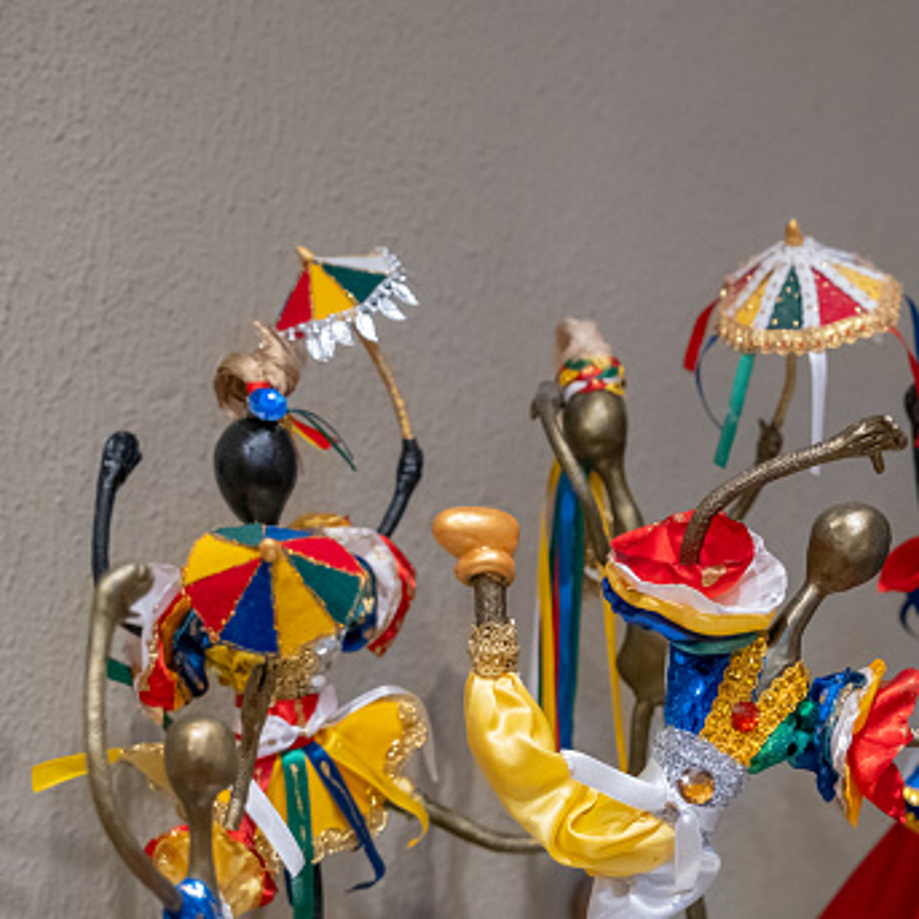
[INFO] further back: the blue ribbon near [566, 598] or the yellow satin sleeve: the blue ribbon
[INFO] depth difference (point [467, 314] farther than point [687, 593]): 26 cm
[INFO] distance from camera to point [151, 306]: 98 cm
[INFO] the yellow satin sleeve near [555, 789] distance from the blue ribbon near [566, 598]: 16 cm
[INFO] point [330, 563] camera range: 86 cm
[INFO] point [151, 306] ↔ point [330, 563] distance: 18 cm
